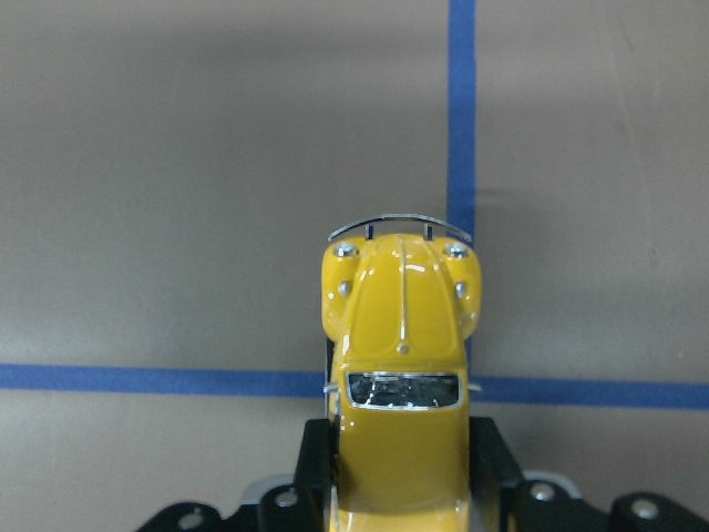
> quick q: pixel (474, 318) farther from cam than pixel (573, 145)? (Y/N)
N.
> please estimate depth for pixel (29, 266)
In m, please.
0.21
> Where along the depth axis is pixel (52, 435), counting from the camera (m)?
0.20
